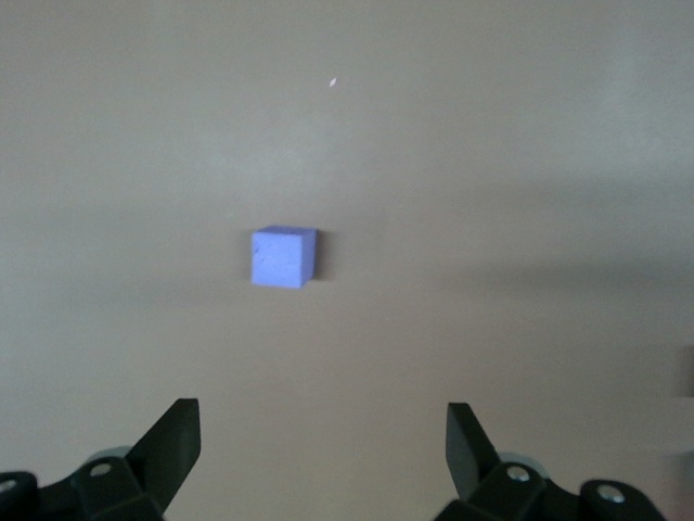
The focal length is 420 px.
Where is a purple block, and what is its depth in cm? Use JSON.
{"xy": [283, 249], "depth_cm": 47.5}
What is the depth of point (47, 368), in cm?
64.1
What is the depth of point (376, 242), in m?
0.516
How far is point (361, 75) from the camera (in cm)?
47.9
